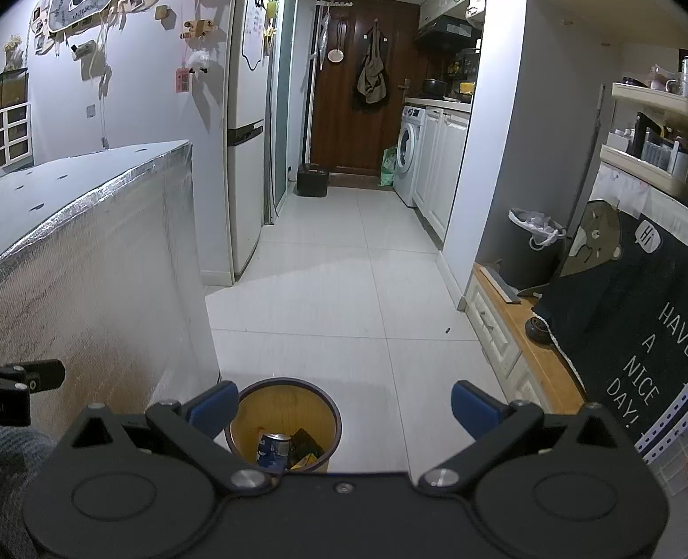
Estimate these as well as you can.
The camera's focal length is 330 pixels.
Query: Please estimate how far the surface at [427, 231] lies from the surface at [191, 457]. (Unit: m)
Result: 2.33 meters.
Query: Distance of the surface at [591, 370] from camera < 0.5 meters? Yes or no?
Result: No.
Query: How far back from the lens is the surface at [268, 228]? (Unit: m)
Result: 2.10 meters.
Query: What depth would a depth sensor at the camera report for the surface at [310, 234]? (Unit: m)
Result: 2.08 meters.
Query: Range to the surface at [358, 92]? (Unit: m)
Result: 2.89 meters.
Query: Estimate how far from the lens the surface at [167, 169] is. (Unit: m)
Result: 0.56 meters.
